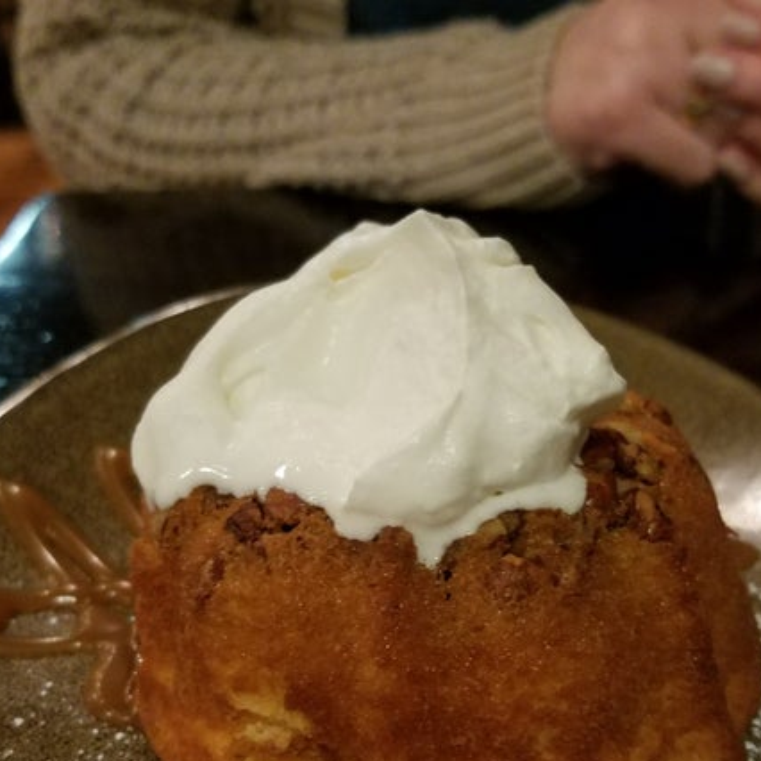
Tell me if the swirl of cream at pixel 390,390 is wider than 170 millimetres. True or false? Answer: False.
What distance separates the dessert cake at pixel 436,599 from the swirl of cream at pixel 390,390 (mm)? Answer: About 32 millimetres.
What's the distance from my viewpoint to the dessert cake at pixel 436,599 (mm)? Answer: About 272 millimetres.
